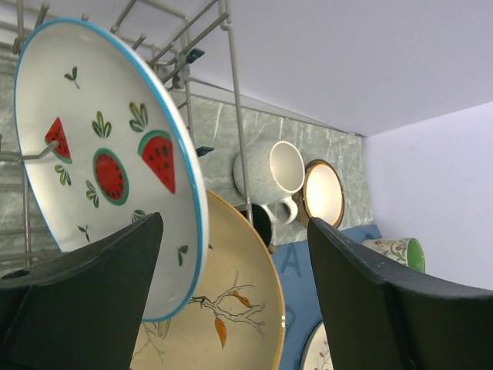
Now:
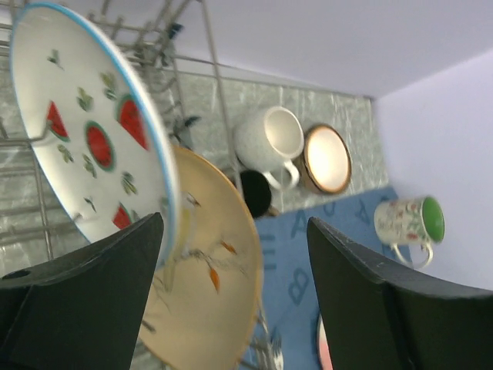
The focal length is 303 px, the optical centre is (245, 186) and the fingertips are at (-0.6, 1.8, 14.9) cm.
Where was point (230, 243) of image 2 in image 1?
[245, 294]
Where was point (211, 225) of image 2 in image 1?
[223, 271]
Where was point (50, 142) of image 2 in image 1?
[47, 161]
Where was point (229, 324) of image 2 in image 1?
out of view
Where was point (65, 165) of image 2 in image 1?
[61, 187]
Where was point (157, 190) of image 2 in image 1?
[178, 238]
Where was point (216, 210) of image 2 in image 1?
[231, 254]
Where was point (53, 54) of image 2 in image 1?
[72, 71]
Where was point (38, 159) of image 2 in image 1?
[29, 178]
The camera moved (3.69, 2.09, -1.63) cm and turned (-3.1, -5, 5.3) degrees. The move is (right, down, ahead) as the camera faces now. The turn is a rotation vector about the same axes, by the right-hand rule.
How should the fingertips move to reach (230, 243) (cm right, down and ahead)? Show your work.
Match in image 1: (245, 294)
Lens distortion: small
Without the rotation = (245, 294) rotated by (3.1, 5, -5.3) degrees = (280, 275)
Shift in x = 280 - 230 = 50 px
Pixels from centre = 280 - 245 = 35 px
Depth = (focal length * move right - pixels from centre * move ahead) / shift = (303 * 3.69 - 35 * (-1.63)) / 50 = (1118.07 - (-57.05)) / 50 = 1175.12 / 50 = 23.5 cm
Right of the camera = (x - centre x) * depth / focal length = (230 - 245) * 23.5 / 303 = -1.2 cm
Down from the camera = (y - centre y) * depth / focal length = (243 - 186) * 23.5 / 303 = 4.4 cm
From the fingertips = (right, down, depth) - fingertips = (-1.2, 4.4, 23.5) - (-0.6, 1.8, 14.9) = (-0.6, 2.6, 8.6) cm
Between the fingers? no
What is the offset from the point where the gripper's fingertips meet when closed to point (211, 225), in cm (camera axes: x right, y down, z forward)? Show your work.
Match in image 1: (223, 271)
Lens distortion: small
Without the rotation = (223, 271) rotated by (3.1, 5, -5.3) degrees = (257, 254)
Shift in x = 257 - 211 = 46 px
Pixels from centre = 257 - 245 = 12 px
Depth = (focal length * move right - pixels from centre * move ahead) / shift = (303 * 3.69 - 12 * (-1.63)) / 46 = (1118.07 - (-19.56)) / 46 = 1137.63 / 46 = 24.7 cm
Right of the camera = (x - centre x) * depth / focal length = (211 - 245) * 24.7 / 303 = -2.8 cm
Down from the camera = (y - centre y) * depth / focal length = (225 - 186) * 24.7 / 303 = 3.2 cm
From the fingertips = (right, down, depth) - fingertips = (-2.8, 3.2, 24.7) - (-0.6, 1.8, 14.9) = (-2.2, 1.4, 9.8) cm
Between the fingers? no
